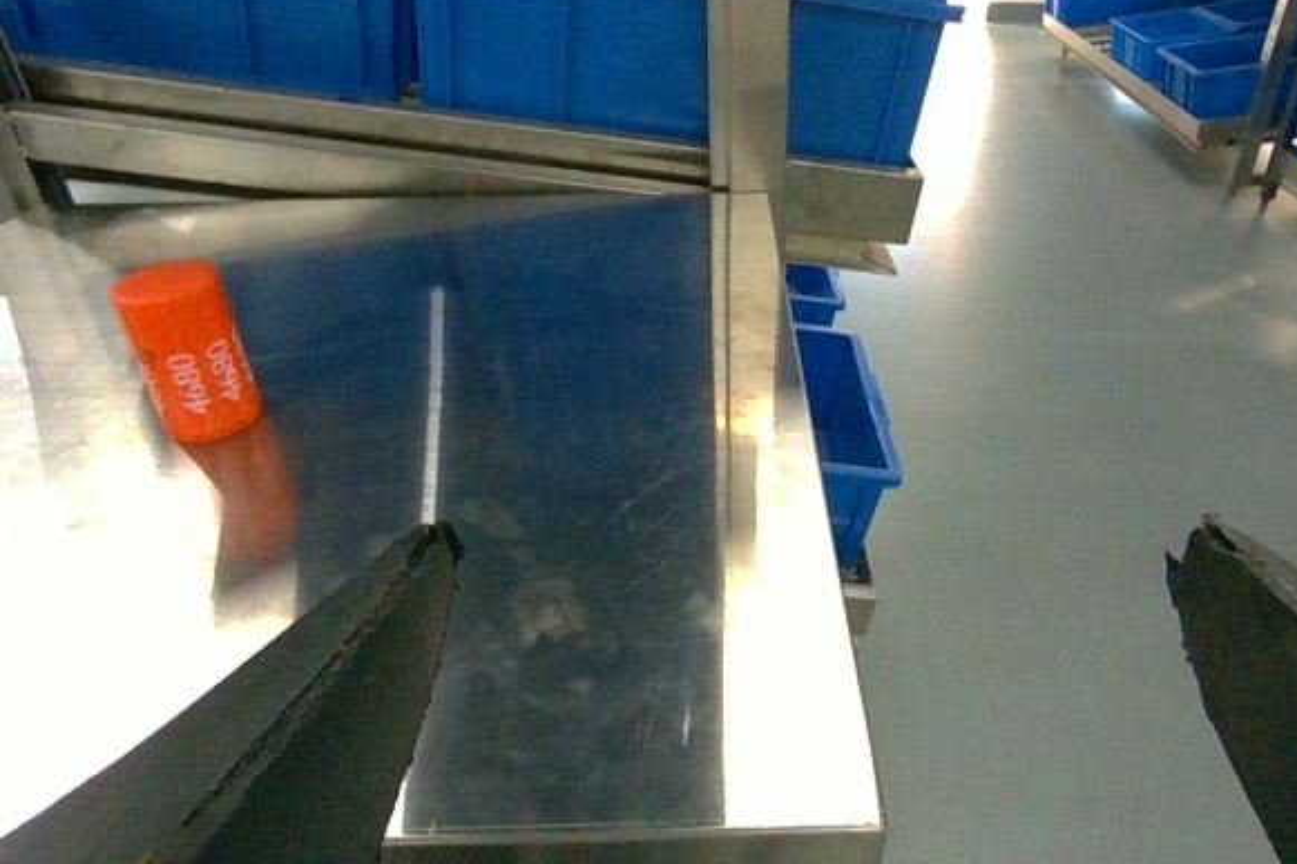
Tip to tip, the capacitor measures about 9 cm.
